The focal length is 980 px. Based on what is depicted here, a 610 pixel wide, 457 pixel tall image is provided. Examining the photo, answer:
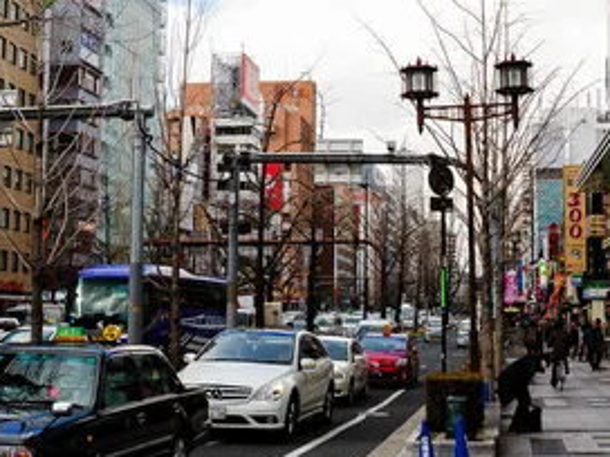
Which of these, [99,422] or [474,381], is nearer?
[99,422]

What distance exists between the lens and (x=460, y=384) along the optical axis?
11.9 meters

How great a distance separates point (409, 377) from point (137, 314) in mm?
11244

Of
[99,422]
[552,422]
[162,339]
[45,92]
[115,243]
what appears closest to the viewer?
[99,422]

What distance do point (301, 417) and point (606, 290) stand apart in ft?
104

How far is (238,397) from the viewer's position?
14.2m

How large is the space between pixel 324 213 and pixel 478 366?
33965mm

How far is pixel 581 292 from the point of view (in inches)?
1904

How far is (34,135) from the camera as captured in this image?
69.3ft

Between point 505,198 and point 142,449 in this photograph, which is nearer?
point 142,449

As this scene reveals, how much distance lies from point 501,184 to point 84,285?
46.8ft

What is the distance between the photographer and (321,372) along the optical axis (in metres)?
16.6

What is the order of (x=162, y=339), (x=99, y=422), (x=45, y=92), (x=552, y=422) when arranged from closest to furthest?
(x=99, y=422) < (x=552, y=422) < (x=45, y=92) < (x=162, y=339)

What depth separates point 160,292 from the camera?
32137 millimetres

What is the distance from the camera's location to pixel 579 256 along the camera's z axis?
174ft

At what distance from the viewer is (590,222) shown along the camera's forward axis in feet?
171

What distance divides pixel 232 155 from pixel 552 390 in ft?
32.9

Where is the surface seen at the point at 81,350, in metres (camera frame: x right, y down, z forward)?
(-2.06, 1.13, 9.24)

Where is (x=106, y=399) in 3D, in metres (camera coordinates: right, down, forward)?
(-1.78, 1.55, 8.97)

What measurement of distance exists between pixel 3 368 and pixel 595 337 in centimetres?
2722

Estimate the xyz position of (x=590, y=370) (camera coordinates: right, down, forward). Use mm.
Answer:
(9812, 4884, 33221)

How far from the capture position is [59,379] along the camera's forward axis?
8938 millimetres

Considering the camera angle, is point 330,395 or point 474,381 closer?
point 474,381
